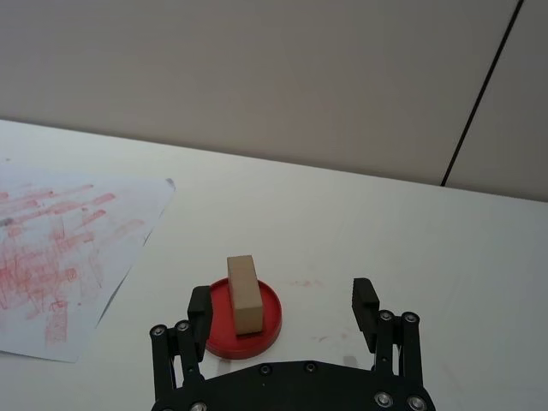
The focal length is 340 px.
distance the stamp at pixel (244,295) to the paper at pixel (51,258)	0.178 metres
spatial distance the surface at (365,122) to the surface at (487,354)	0.250 metres
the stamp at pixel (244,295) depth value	0.226 metres
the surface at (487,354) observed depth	0.257 metres
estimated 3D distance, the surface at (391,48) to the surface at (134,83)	0.284 metres
